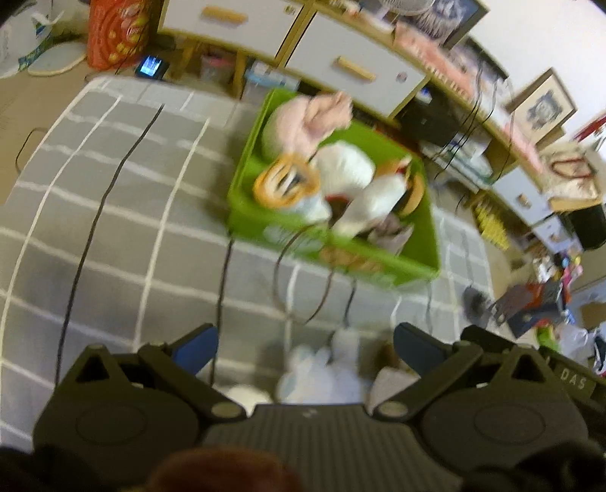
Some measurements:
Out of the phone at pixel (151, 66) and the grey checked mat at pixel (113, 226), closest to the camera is the grey checked mat.
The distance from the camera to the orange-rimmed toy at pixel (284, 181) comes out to 0.23 m.
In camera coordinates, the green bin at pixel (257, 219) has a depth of 0.24 m.
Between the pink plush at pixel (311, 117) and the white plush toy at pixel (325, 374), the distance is 0.28 m.
